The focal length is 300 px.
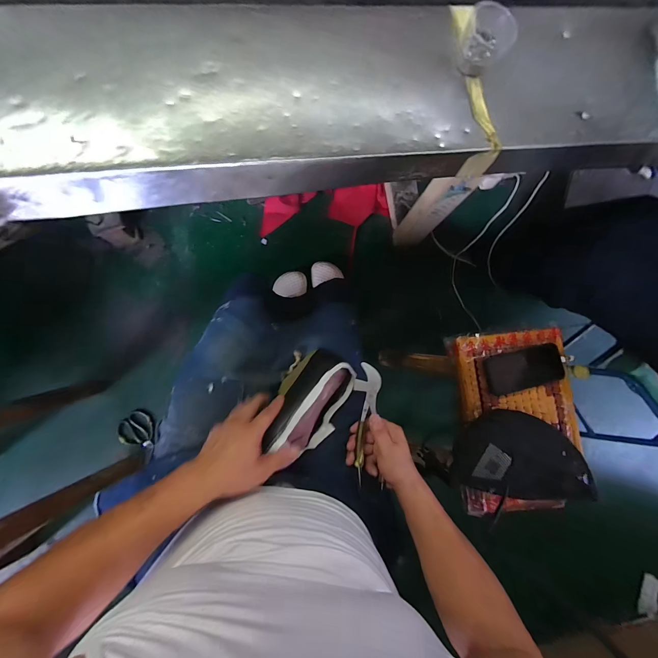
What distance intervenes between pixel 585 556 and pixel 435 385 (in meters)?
0.808

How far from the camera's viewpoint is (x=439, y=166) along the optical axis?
1.401 feet

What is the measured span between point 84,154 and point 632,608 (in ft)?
5.695

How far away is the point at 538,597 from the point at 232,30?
5.819ft

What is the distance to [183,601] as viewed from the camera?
238 millimetres

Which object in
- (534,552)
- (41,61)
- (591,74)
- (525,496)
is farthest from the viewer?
(534,552)

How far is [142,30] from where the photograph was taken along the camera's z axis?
36.8 centimetres

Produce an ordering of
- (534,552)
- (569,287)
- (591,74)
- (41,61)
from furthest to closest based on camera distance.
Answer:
(534,552) → (569,287) → (591,74) → (41,61)

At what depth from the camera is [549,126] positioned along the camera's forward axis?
0.437 meters

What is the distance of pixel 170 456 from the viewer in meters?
0.444

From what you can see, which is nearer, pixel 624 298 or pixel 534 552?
pixel 624 298

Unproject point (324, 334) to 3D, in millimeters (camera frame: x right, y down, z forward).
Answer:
(-9, 10, 570)

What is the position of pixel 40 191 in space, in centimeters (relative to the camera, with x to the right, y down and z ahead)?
(-34.2, -16.3, 35.7)

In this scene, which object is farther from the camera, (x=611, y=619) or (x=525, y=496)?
(x=611, y=619)

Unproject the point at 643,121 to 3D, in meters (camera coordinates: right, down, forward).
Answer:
(0.446, -0.294, 0.426)

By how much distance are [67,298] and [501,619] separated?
4.522 ft

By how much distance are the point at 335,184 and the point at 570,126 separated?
0.348 meters

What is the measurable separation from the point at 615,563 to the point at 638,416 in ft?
1.729

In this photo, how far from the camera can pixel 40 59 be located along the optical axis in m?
0.355

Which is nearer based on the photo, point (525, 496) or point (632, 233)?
point (525, 496)

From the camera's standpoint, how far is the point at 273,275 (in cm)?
104.2

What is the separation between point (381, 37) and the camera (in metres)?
0.400

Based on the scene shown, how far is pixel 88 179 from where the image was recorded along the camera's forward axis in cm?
35.3
